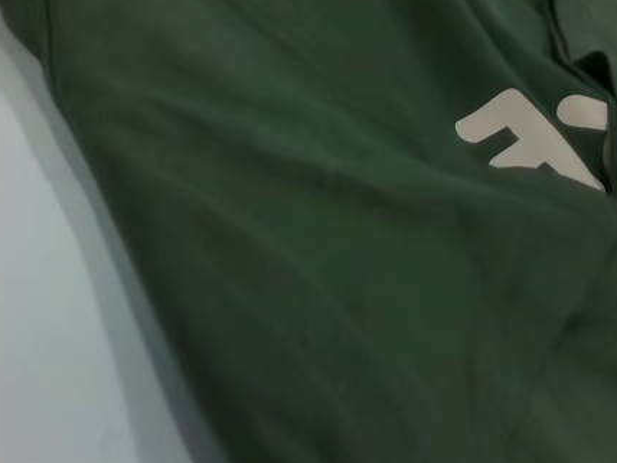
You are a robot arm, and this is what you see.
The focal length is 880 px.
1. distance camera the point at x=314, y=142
276 mm
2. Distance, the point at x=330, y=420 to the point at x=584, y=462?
83 mm
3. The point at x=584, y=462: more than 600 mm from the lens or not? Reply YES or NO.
NO
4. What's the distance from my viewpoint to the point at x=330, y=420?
210 mm
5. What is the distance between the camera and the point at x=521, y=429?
242 mm
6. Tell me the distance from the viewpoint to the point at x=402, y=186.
279 mm
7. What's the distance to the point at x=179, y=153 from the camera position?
244 mm
